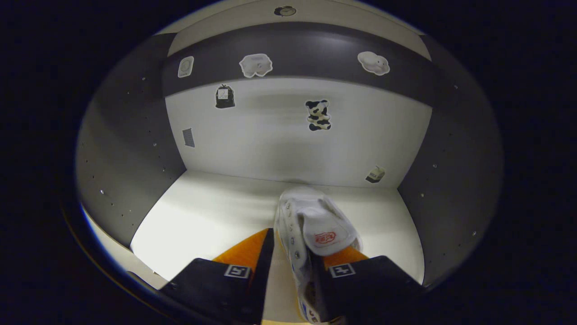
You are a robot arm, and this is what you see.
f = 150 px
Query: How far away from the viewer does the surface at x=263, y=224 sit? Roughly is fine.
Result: I'd say 19 centimeters.
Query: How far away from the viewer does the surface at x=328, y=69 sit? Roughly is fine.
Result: I'd say 14 centimeters.
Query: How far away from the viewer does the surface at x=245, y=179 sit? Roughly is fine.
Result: I'd say 27 centimeters.
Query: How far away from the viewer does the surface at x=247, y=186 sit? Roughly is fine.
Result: I'd say 26 centimeters.
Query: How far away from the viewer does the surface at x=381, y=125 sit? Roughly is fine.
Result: I'd say 17 centimeters.
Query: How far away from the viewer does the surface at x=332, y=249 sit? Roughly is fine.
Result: I'd say 9 centimeters.
